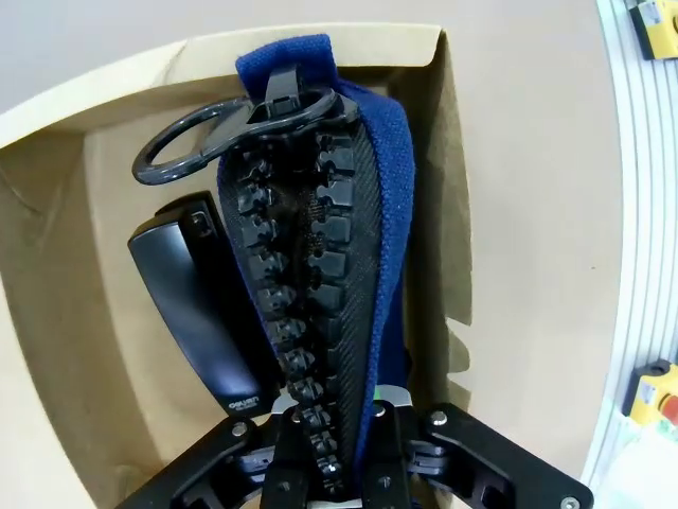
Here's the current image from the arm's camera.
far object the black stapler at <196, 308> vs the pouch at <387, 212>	the black stapler
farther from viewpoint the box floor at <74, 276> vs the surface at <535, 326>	the surface at <535, 326>
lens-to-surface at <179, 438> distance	225 mm
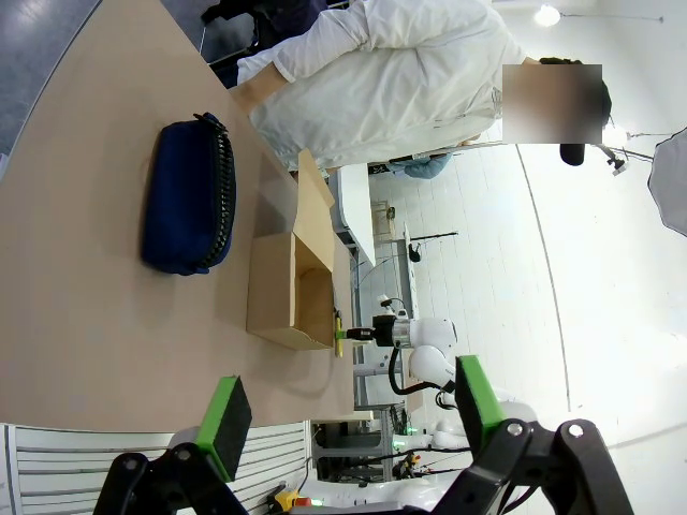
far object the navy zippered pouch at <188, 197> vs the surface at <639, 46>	the surface at <639, 46>
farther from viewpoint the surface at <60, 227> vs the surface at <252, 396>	the surface at <252, 396>
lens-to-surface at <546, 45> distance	4160 mm
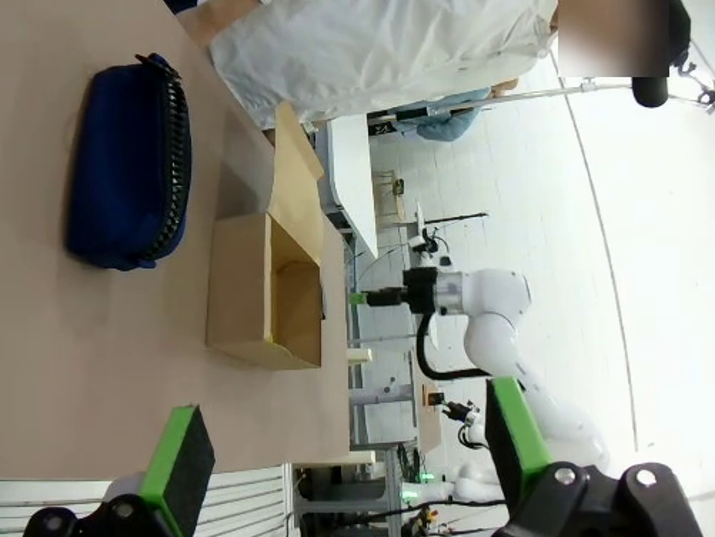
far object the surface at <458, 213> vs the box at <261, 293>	the surface at <458, 213>
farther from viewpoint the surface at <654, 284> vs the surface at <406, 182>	the surface at <406, 182>
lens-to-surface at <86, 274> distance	444 mm
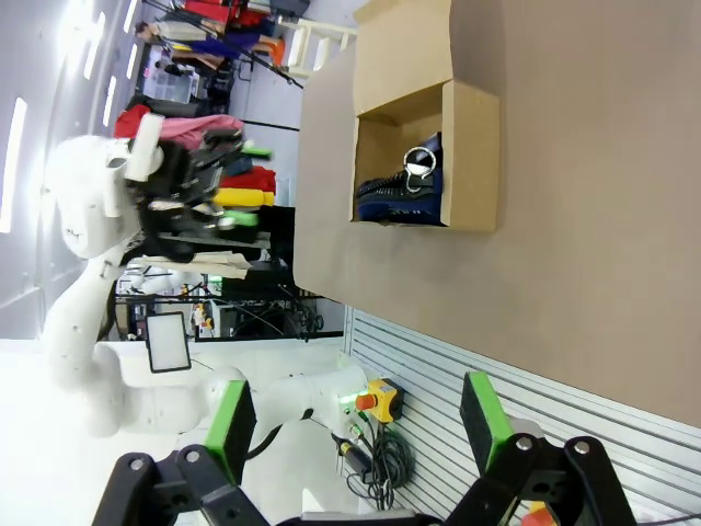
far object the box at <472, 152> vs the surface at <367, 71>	the surface at <367, 71>
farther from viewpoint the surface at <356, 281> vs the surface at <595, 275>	the surface at <356, 281>
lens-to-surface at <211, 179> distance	491 mm
